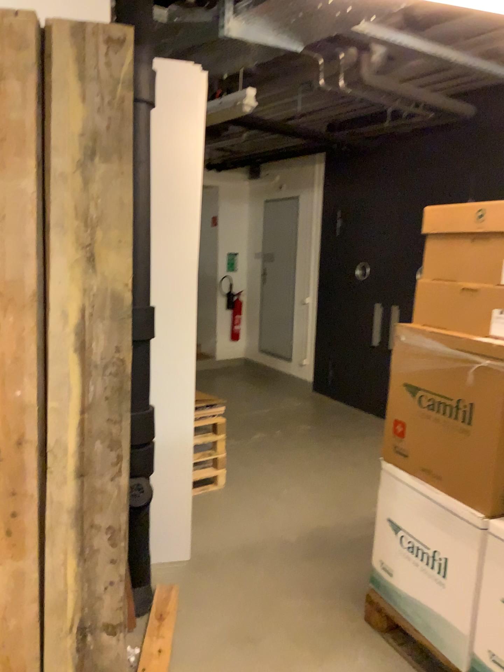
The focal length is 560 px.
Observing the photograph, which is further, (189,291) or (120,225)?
(189,291)

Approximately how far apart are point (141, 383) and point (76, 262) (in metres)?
0.80

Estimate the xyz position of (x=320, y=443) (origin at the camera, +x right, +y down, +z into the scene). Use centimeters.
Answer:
(60, 99, 483)

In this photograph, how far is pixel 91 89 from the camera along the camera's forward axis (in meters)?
1.97

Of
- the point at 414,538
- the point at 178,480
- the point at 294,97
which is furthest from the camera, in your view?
the point at 294,97

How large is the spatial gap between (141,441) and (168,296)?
67cm

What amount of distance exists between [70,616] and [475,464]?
5.04ft

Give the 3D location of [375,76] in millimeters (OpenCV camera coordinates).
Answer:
(957, -1942, 4293)

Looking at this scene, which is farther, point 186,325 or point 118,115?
point 186,325

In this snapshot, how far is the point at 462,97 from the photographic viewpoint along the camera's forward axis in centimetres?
438

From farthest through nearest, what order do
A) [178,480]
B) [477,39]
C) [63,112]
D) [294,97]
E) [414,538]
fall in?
[294,97] > [477,39] > [178,480] > [414,538] > [63,112]

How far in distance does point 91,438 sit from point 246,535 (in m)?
1.71

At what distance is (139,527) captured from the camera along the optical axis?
2.56m

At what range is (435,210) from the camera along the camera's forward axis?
93.9 inches

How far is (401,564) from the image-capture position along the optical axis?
94.4 inches

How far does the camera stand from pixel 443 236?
2.35m

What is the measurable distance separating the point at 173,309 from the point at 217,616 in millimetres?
1420

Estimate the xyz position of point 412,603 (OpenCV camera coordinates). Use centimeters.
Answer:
(67, 115, 232)

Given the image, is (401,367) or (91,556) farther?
(401,367)

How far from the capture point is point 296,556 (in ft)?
10.2

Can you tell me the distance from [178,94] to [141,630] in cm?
231

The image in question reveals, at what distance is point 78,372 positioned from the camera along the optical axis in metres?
1.94

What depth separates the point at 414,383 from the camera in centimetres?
233
